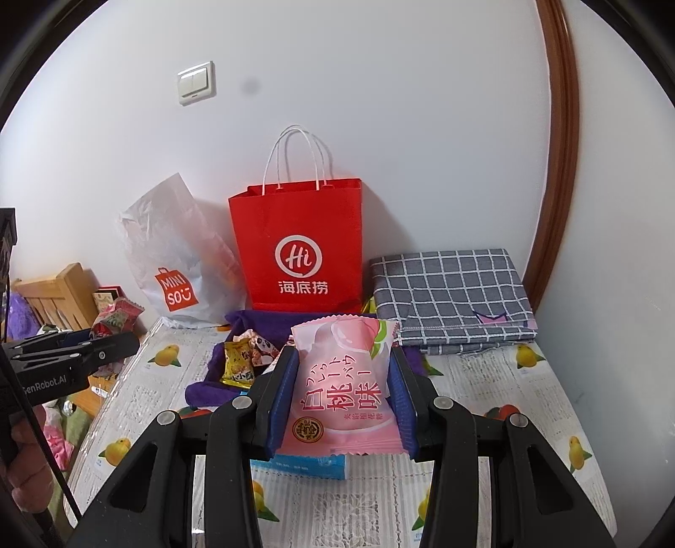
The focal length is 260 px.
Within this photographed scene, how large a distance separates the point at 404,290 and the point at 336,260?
0.505 feet

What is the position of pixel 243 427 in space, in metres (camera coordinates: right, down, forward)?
(-0.031, 0.043, 0.068)

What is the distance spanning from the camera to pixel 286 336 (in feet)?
1.600

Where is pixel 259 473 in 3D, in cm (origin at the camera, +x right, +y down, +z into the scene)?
(-11.1, 24.7, 26.5)

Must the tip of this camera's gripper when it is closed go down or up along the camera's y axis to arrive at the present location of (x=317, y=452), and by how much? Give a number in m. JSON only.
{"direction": "down", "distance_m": 0.024}

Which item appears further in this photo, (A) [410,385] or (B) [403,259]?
(B) [403,259]

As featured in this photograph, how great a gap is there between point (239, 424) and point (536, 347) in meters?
0.576

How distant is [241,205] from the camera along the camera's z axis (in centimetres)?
39.6

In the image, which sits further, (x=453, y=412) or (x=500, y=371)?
(x=500, y=371)

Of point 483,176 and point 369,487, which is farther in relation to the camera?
point 483,176

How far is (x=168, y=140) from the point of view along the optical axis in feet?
1.335

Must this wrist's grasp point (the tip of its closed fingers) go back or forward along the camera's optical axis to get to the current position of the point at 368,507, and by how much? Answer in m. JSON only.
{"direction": "forward", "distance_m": 0.099}

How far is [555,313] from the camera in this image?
49.6cm

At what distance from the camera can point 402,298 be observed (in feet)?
1.603

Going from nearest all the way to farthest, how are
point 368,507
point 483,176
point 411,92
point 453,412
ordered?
point 453,412, point 368,507, point 411,92, point 483,176

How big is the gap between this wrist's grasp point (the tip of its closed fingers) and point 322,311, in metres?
0.383

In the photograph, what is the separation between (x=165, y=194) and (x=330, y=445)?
0.454 m

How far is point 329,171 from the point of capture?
46.9cm

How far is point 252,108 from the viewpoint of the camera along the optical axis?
1.278ft

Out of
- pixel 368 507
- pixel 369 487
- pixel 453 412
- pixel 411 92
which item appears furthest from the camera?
pixel 411 92

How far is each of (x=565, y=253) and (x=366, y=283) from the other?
1.641 feet

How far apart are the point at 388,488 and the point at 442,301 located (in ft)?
1.160

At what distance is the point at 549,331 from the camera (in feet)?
1.695

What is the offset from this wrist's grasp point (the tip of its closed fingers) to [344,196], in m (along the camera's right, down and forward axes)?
(0.001, -0.179, 0.263)

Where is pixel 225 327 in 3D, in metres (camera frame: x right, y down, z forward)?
(-0.254, 0.088, 0.517)

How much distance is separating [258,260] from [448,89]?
0.497 meters

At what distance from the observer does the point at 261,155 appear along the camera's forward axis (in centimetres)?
44.6
